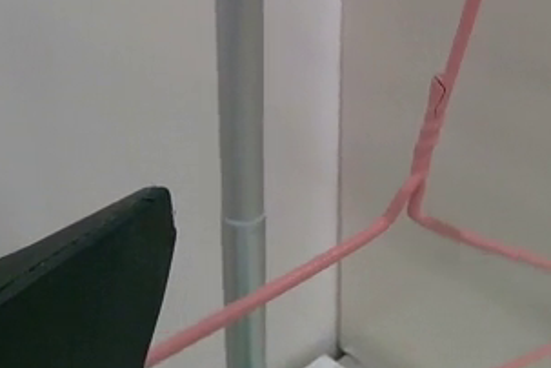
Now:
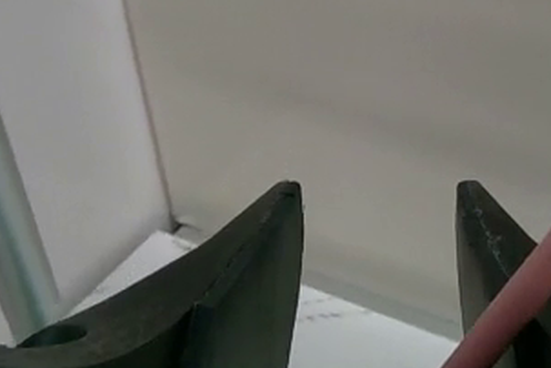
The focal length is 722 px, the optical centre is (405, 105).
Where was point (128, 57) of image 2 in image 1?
[333, 207]
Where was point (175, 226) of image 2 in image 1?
[339, 354]
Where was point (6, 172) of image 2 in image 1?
[259, 324]
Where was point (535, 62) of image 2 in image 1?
out of view
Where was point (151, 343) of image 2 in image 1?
on the gripper
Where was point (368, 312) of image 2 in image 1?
out of view
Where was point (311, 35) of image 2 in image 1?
[486, 224]
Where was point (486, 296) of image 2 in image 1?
on the gripper
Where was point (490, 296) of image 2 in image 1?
on the gripper
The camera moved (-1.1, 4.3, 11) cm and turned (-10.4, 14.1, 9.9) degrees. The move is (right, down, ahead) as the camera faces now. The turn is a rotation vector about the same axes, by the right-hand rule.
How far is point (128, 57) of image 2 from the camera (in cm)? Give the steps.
Same point in image 1: (333, 207)
Lens distortion: small
With the camera's turn undone = (333, 207) rotated by (10.4, -14.1, -9.9) degrees = (156, 104)
Parallax in y = 104 - 57 = 47 px
Pixels from centre = 104 - 105 = -1 px
Depth = (focal length * move down - pixels from centre * move ahead) / parallax = (722 * 4.3 - (-1) * 11) / 47 = (3104.6 - (-11)) / 47 = 3115.6 / 47 = 66.3 cm
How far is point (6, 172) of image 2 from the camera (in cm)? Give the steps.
Same point in image 1: (259, 324)
Lens distortion: small
With the camera's turn undone = (259, 324) rotated by (10.4, -14.1, -9.9) degrees = (103, 236)
Parallax in x = 103 - 6 = 97 px
Pixels from centre = 103 - 405 = -302 px
Depth = (focal length * move right - pixels from centre * move ahead) / parallax = (722 * (-1.1) - (-302) * 11) / 97 = (-794.2 - (-3322)) / 97 = 2527.8 / 97 = 26.1 cm
